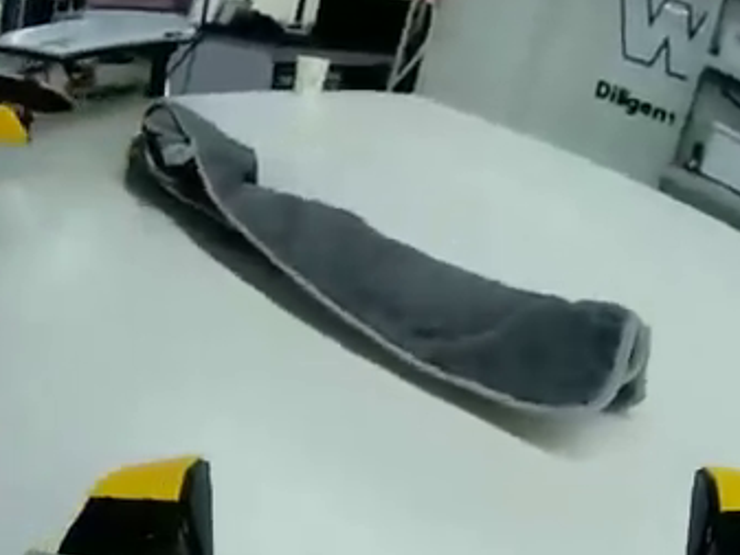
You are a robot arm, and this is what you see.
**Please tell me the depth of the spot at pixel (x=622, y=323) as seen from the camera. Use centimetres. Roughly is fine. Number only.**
26

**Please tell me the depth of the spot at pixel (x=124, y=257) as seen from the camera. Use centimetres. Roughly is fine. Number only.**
31

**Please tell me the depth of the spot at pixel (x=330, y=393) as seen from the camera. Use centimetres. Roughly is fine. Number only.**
24

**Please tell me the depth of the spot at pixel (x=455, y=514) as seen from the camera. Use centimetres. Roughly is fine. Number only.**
19

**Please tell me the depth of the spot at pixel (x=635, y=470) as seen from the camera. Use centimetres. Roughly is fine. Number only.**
22

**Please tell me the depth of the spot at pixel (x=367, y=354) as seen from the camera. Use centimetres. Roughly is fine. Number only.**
28

